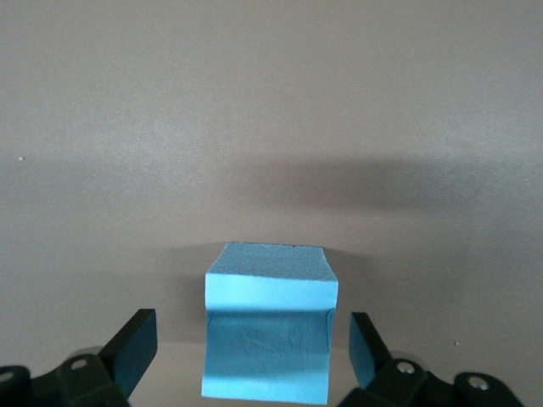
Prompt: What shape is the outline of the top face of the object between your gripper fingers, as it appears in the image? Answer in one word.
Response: Trapezoid

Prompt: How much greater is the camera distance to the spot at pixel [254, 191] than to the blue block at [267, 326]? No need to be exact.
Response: I'd say 5 cm.

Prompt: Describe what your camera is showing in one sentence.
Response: A light blue block sits on a plain greyish surface between two black gripper fingers, with soft shadows around it.

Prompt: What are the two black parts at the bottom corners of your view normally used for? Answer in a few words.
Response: Gripping and holding objects

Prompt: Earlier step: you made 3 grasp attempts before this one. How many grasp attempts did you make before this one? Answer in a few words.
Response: 3 grasp attempts

